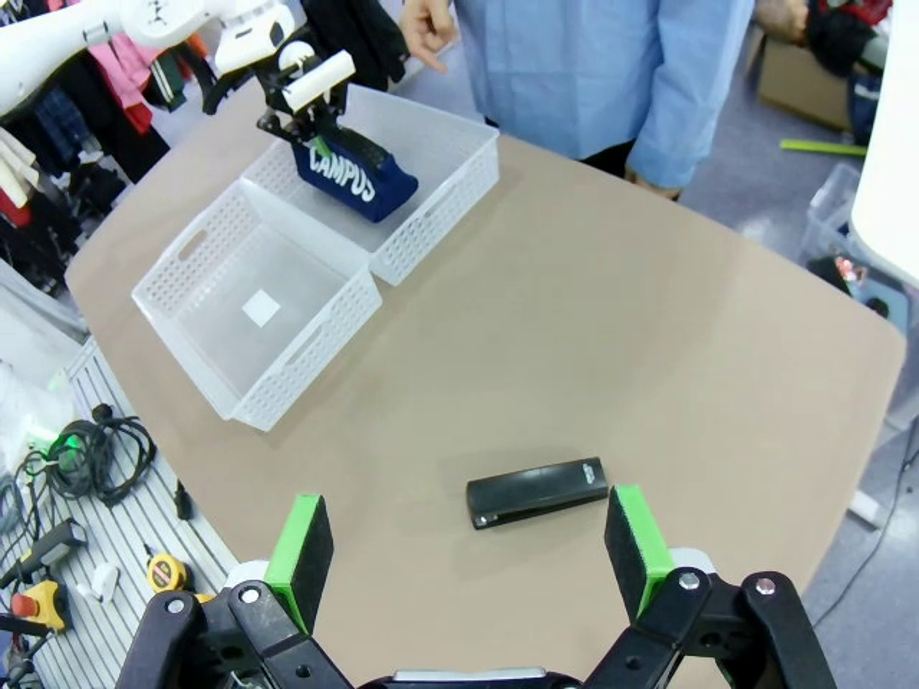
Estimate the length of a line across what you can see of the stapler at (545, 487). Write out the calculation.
Real size: about 11.4 cm
Edges: (467, 507), (603, 473)
Size in pixels = sqrt((603 - 467)^2 + (507 - 473)^2) = 140 px
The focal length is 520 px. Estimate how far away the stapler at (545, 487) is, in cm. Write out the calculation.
Distance = focal length * real size / size in pixels = 520 * 11.4 / 140 = 42.3 cm
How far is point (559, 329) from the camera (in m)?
0.508
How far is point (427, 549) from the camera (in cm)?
44.1
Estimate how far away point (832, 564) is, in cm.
103.0
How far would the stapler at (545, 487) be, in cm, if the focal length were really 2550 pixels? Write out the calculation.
Distance = focal length * real size / size in pixels = 2550 * 11.4 / 140 = 207.6 cm
